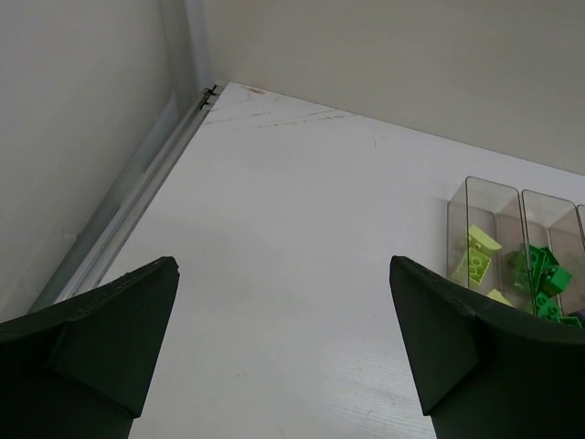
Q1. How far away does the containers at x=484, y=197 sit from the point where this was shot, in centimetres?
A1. 53.5

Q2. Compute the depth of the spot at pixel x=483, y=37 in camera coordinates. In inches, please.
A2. 19.3

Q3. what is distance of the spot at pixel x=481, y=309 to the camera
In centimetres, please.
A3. 8.6

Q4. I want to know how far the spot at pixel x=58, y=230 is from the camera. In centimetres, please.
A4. 48.5

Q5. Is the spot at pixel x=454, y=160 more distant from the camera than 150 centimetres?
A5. no

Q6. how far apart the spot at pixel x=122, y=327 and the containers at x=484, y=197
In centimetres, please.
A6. 55.2

